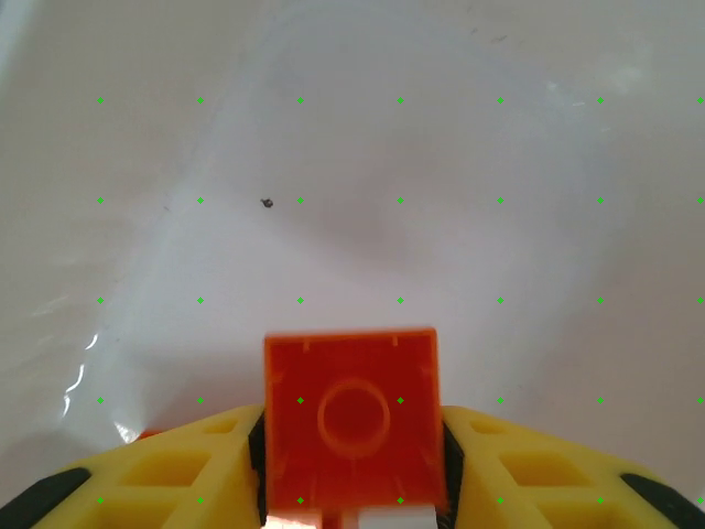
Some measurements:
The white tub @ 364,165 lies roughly 3 in from the fingertips.
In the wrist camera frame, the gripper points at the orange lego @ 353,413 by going up.
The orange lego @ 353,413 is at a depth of 3 in.
